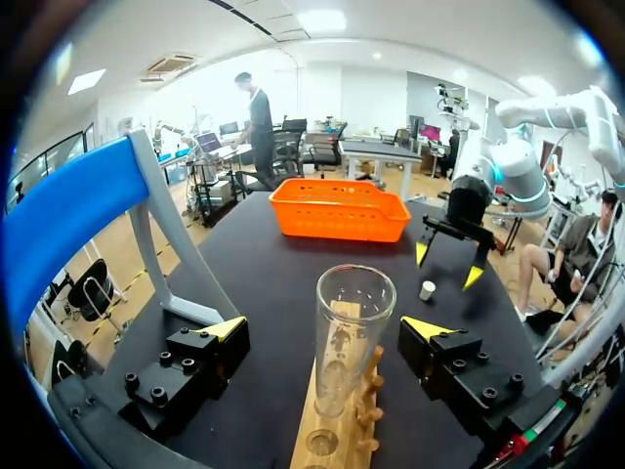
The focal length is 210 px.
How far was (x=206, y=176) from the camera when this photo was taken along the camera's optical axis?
2387 mm

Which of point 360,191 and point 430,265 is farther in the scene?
point 360,191

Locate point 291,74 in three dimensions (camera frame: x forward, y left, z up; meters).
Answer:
(3.706, 0.741, 4.081)

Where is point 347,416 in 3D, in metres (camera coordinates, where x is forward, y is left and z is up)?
(0.156, -0.025, -0.175)

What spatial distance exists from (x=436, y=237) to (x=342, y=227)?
0.805ft

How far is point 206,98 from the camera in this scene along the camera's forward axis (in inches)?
160.12

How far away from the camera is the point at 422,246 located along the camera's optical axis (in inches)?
12.46

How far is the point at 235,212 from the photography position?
1.818ft

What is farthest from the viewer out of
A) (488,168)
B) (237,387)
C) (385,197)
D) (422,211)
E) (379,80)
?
(379,80)

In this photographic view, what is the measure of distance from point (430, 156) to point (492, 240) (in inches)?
180.63

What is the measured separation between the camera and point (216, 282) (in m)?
0.216

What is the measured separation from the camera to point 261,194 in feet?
2.195

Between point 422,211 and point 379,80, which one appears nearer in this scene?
point 422,211

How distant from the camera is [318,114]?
4.235m

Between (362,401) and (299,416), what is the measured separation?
71 mm

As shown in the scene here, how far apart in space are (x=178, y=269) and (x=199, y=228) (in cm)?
198.2

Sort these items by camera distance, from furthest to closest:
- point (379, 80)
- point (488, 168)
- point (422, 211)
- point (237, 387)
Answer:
point (379, 80) > point (422, 211) > point (488, 168) > point (237, 387)

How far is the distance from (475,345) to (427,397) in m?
0.195

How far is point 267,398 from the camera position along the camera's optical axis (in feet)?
0.603

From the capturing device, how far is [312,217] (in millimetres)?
414

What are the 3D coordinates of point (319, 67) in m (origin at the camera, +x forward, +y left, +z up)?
(3.561, 0.060, 4.154)

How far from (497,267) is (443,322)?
1.945 m
